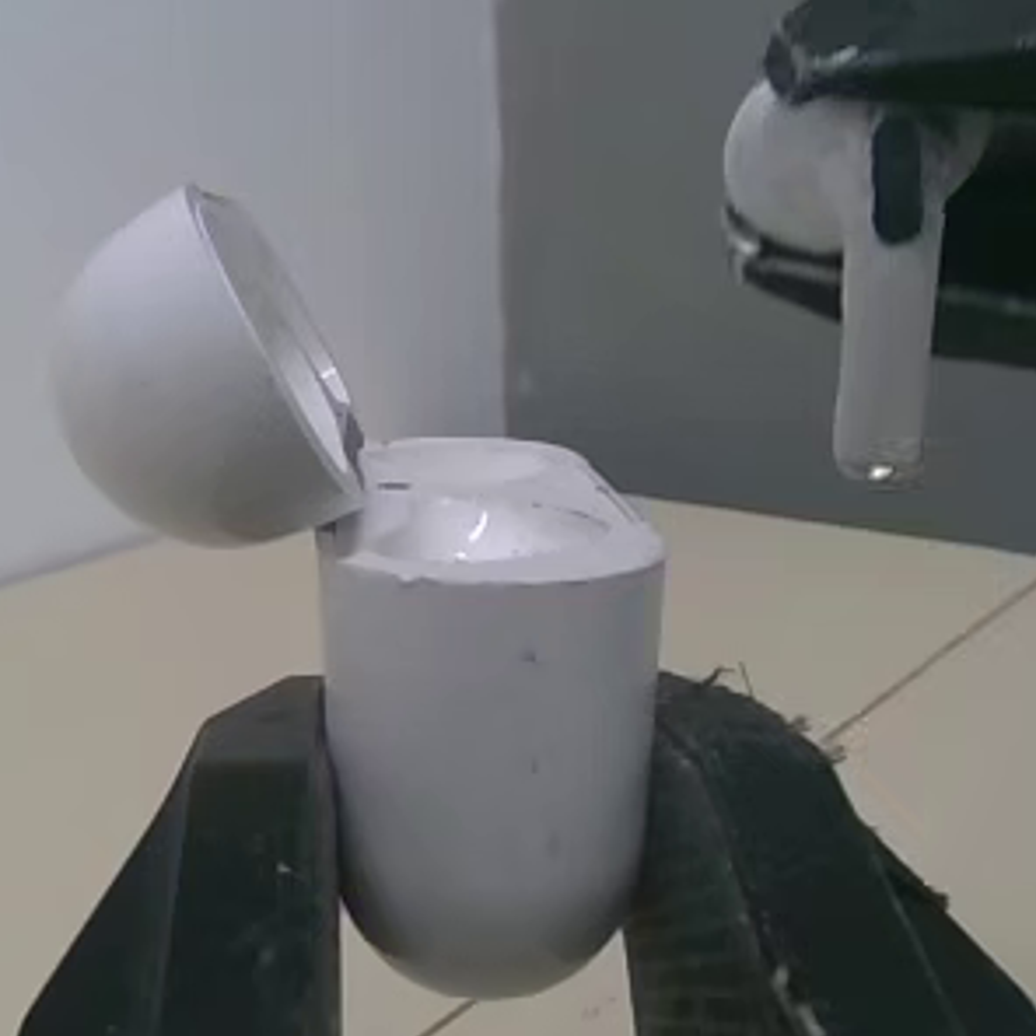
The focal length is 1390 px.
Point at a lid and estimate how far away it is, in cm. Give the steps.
Position in the image: (197, 386)
Edge pixels: (115, 234), (267, 538)
Apparent size = √((267 - 115)² + (538 - 234)²) = 340 px
Actual size ≈ 2.0 cm
Depth = focal length × actual size / apparent size = 1390 × 2.0 / 340 = 8.2 cm
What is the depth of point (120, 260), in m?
0.078
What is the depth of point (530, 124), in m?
0.817
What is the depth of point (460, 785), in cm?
7.8
